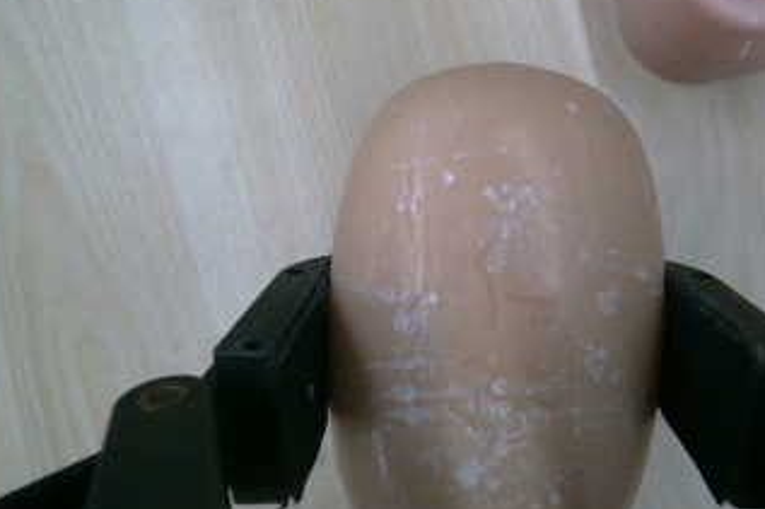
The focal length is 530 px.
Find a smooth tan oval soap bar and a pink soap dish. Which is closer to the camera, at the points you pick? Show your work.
Smooth tan oval soap bar: at (498, 302), depth: about 7.1 cm
Pink soap dish: at (722, 20), depth: about 11.8 cm
Compare the depths: 7.1 < 11.8
Closer to the camera: smooth tan oval soap bar
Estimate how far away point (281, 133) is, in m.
0.15
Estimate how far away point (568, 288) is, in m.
0.07
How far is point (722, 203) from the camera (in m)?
0.15
